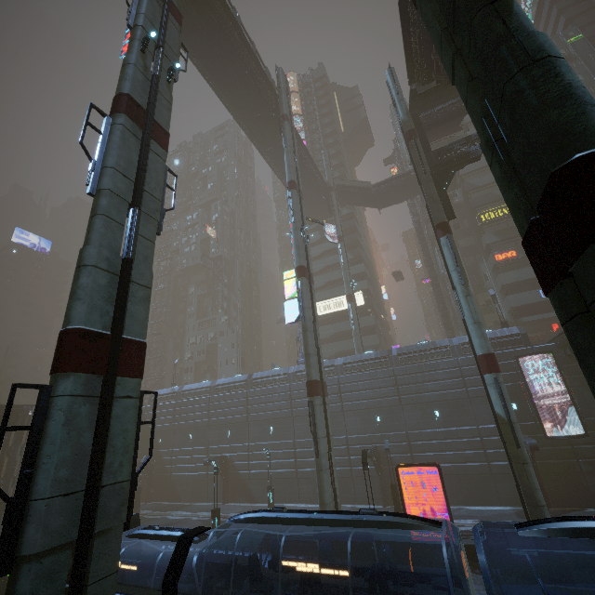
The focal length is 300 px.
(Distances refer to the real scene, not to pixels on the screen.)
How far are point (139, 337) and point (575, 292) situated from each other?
32.6 ft

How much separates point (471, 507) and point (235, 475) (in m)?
23.8

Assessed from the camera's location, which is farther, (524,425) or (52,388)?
(524,425)

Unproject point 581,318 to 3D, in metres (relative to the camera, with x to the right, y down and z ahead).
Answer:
(3.97, 0.29, 4.16)

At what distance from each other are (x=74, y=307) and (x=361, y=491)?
30.1m

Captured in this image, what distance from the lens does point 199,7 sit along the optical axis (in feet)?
84.3

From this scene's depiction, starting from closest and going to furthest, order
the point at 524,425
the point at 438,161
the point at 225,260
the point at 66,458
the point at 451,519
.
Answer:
the point at 66,458
the point at 451,519
the point at 438,161
the point at 524,425
the point at 225,260

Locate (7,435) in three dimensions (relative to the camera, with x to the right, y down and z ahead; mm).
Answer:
(-32428, 15459, 33312)

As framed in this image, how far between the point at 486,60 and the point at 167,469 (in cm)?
4704

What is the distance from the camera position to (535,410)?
958 inches

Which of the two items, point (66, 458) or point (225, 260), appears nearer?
point (66, 458)

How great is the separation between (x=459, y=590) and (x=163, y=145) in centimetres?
2316

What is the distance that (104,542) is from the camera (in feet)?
22.4

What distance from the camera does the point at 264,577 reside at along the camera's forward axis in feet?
30.4

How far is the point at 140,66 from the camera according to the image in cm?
1197

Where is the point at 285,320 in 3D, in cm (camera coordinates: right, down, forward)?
(-93, 182, 2381)

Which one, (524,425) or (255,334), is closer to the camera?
(524,425)

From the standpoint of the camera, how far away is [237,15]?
2912 centimetres

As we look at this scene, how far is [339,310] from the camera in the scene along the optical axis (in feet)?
155

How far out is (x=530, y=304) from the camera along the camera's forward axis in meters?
35.5

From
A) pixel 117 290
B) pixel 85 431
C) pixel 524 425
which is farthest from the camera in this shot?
pixel 524 425

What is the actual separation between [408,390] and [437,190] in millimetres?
18602

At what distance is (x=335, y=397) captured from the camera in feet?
105
